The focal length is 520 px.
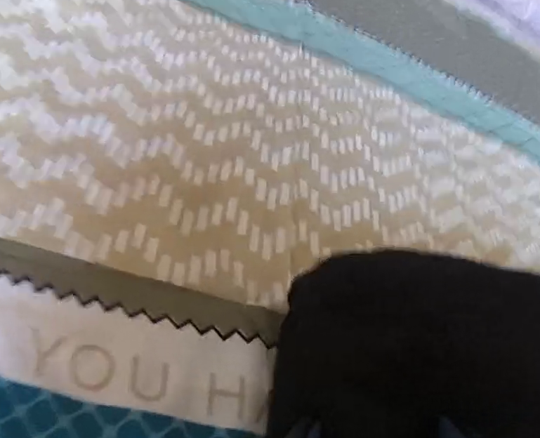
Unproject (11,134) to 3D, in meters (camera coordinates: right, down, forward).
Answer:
(-0.126, -0.044, 0.229)

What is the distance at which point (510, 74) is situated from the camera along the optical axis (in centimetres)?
61.0

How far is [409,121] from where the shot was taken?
0.400 metres

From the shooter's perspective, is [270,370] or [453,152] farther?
[453,152]

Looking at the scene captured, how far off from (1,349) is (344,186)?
0.680ft

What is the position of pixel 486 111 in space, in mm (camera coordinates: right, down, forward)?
(212, -114, 491)

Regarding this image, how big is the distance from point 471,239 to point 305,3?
11.15 inches

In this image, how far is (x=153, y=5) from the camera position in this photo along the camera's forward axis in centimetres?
35.9

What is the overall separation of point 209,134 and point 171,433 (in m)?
0.168

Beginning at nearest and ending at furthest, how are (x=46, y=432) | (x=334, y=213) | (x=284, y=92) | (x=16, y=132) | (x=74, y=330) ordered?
(x=46, y=432)
(x=74, y=330)
(x=16, y=132)
(x=334, y=213)
(x=284, y=92)

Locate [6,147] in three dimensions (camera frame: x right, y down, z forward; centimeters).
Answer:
(-12.5, -3.7, 22.3)

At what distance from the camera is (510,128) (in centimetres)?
49.3

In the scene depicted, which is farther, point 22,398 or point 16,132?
point 16,132

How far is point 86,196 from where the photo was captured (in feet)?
0.733

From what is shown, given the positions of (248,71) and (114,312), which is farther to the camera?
(248,71)

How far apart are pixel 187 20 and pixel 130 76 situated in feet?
0.315

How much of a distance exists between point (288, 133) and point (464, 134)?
19.7cm

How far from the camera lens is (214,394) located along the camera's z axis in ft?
0.593

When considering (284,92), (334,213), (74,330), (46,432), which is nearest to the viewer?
(46,432)

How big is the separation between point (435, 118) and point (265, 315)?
0.280m

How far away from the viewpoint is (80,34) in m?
0.303

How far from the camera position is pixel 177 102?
0.294 metres

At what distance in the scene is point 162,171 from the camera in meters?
0.252
